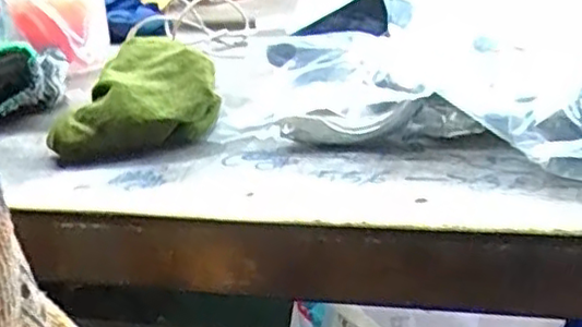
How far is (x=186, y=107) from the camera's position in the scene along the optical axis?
50.5 cm

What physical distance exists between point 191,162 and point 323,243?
131mm

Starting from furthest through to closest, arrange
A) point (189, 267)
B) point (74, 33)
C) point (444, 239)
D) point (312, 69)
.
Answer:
1. point (74, 33)
2. point (312, 69)
3. point (189, 267)
4. point (444, 239)

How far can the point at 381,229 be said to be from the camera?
0.394 meters

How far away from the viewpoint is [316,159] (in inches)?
19.07

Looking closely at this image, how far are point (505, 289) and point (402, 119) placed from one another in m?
0.158

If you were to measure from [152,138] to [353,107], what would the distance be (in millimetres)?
153

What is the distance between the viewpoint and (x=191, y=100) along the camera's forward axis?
50.7cm

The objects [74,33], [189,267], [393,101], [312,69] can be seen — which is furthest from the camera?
[74,33]

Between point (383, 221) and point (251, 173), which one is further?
point (251, 173)

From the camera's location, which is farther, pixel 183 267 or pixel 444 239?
pixel 183 267

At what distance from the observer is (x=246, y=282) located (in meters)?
0.428

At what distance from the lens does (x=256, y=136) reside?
522 mm

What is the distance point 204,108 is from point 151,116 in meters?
0.039

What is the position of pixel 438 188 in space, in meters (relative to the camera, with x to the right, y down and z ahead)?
(0.088, 0.015, 0.431)

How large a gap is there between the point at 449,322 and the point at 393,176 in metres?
0.611

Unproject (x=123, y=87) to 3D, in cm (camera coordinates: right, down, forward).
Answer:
(-11.7, -5.3, 50.9)

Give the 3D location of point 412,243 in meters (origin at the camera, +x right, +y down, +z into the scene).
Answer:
(0.066, 0.043, 0.393)

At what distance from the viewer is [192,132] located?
52.5cm

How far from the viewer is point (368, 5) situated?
2.247 ft

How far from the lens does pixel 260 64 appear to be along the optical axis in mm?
771

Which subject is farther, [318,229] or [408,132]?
[408,132]

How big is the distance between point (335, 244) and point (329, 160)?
9.2 centimetres
